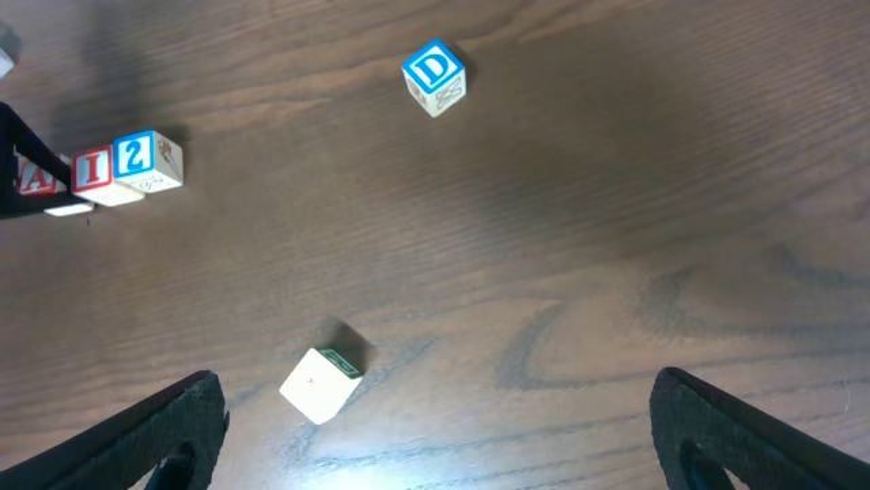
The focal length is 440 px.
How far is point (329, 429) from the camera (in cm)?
26.7
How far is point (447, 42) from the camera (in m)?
0.313
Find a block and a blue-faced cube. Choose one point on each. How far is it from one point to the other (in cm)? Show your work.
Block: pixel (432, 68), depth ≈ 27.6 cm
Blue-faced cube: pixel (150, 164), depth ≈ 28.4 cm
Offset in the image plane ≈ 19.2 cm
Depth offset = 28.4 - 27.6 = 0.8 cm
Distance = √(offset in the image plane² + depth offset²) = √(19.2² + 0.8²) = 19.2 cm
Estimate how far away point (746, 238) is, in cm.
26.1
